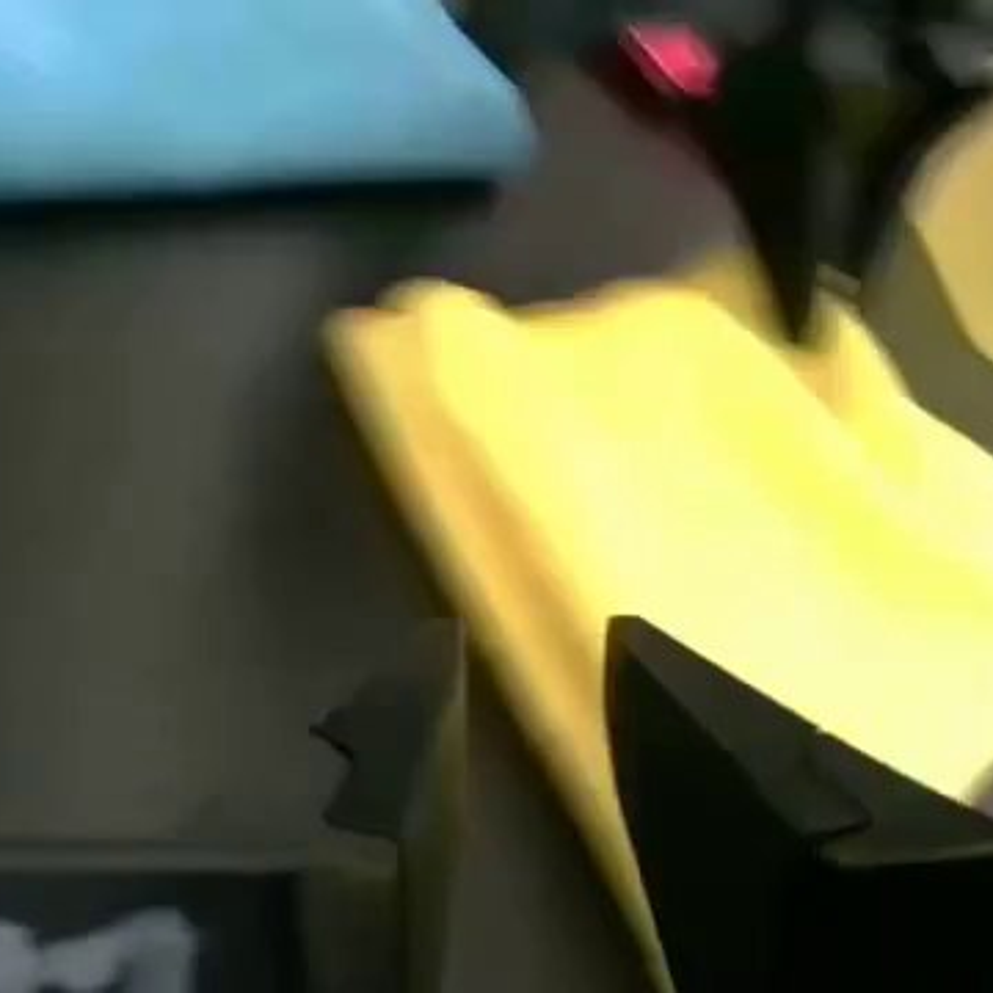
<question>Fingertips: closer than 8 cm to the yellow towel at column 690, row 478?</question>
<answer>No.</answer>
